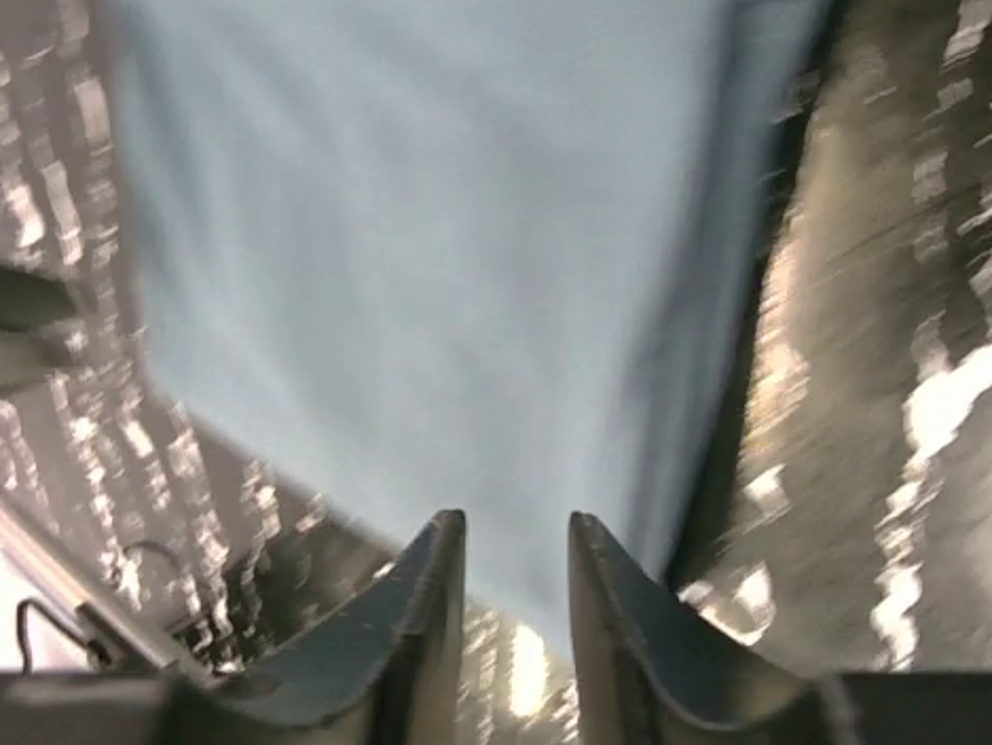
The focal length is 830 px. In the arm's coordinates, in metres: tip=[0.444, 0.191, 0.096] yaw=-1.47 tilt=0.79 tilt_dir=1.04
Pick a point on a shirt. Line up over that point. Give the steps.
Shirt: pixel (432, 197)
Where the gripper would land: (732, 380)
Gap right in the picture ≈ -0.076 m
Gap up in the picture ≈ 0.041 m
Picture right, in the arm's axes = (cos(yaw), sin(yaw)) = (cos(-1.47), sin(-1.47)) = (0.101, -0.995)
Picture up, in the arm's axes = (-sin(yaw), cos(yaw)) = (0.995, 0.101)
Move = gap right · picture right + gap up · picture up = -0.076 · (0.101, -0.995) + 0.041 · (0.995, 0.101) = (0.033, 0.080) m
New position = tip + move = (0.444, 0.191) + (0.033, 0.080) = (0.477, 0.271) m
Distance to move = √(0.033² + 0.080²) = 0.087 m
Lined up to begin with (within 0.02 m)? 0.087 ≥ 0.02, so no
